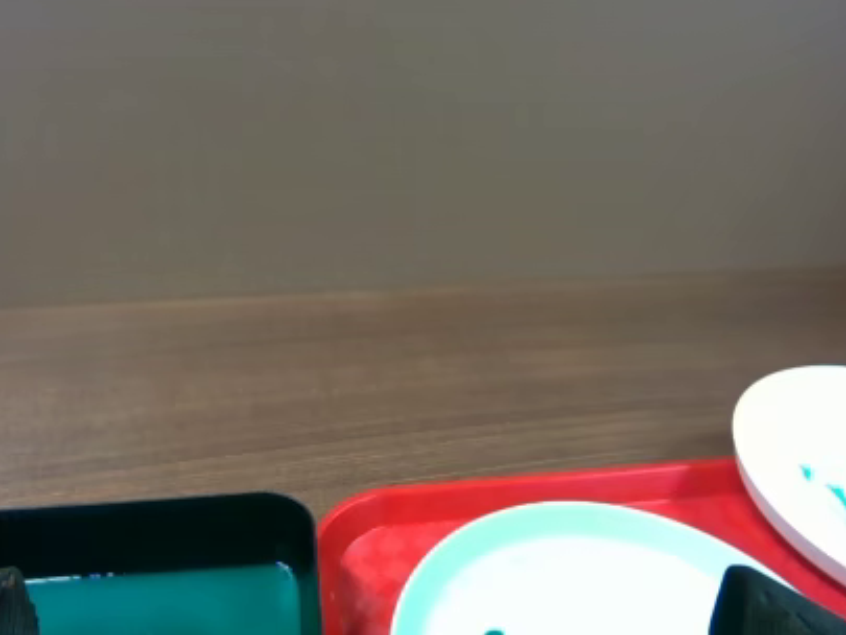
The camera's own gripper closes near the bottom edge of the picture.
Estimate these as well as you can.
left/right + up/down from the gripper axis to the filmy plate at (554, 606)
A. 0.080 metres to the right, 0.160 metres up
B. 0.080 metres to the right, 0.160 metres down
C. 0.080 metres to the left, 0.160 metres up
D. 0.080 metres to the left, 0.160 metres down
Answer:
B
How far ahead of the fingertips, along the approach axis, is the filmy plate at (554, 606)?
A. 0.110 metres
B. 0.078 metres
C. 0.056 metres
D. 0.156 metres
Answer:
D
